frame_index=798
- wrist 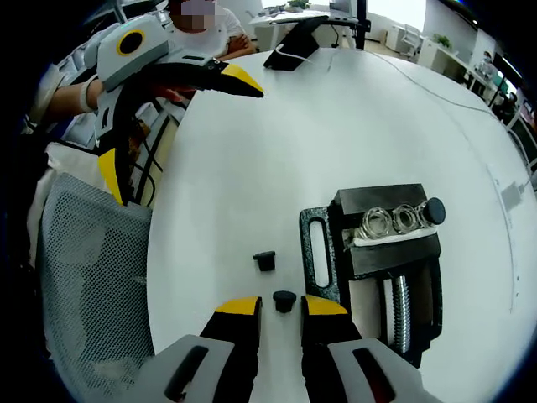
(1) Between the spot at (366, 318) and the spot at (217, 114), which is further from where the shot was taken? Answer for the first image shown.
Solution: I think the spot at (217, 114).
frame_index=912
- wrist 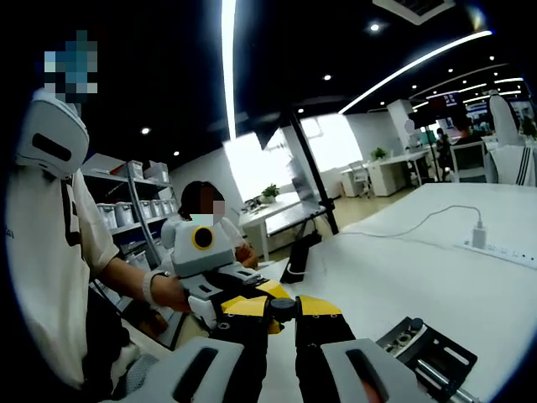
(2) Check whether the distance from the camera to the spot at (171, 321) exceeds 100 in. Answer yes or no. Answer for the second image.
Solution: no
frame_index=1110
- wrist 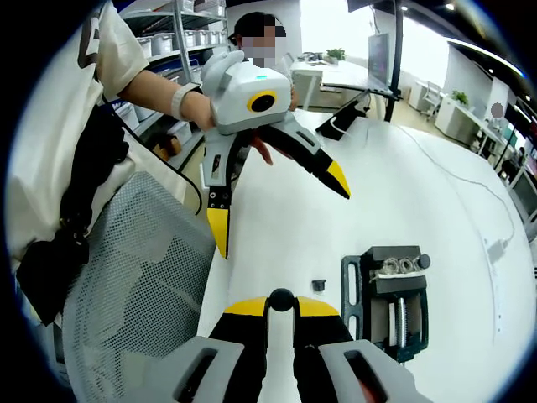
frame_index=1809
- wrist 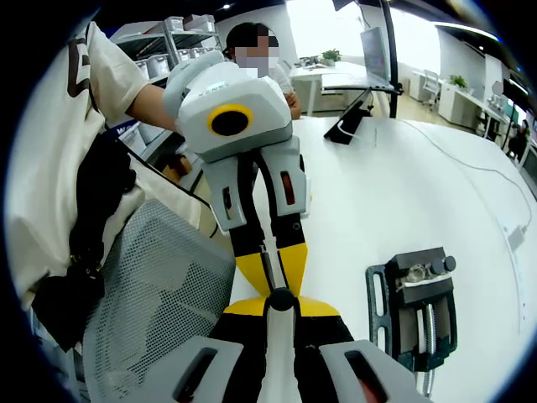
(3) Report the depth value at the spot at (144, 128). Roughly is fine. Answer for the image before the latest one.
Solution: The depth is 36 in.
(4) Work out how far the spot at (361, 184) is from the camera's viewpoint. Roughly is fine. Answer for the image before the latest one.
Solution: The camera is 12 in from the spot at (361, 184).
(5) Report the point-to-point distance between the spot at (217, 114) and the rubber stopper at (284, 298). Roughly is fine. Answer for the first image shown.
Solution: Straight line: 11 in.
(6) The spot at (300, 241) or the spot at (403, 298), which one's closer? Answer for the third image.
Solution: That would be the spot at (403, 298).
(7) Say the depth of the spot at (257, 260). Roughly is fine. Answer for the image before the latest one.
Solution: 9 in, roughly.
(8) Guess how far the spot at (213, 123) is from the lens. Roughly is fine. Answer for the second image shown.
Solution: I'd say 136 in.
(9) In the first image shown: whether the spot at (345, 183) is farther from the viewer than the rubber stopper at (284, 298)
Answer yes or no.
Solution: yes
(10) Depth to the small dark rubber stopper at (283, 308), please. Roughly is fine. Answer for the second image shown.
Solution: Somewhere near 4 in.
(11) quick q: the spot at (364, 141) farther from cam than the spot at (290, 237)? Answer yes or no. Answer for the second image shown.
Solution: yes
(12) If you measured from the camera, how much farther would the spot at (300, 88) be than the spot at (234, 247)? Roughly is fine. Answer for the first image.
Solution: Estimated 3 in.
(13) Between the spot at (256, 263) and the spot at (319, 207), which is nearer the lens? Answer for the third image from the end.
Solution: Pretty sure it's the spot at (319, 207).
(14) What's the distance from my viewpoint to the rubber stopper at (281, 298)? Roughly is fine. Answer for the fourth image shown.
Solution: About 5 in.
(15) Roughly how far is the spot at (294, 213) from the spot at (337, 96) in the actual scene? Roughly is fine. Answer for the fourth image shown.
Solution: I'd say 137 in.
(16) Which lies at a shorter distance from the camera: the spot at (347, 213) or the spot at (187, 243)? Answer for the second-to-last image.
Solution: The spot at (187, 243) sits closer.
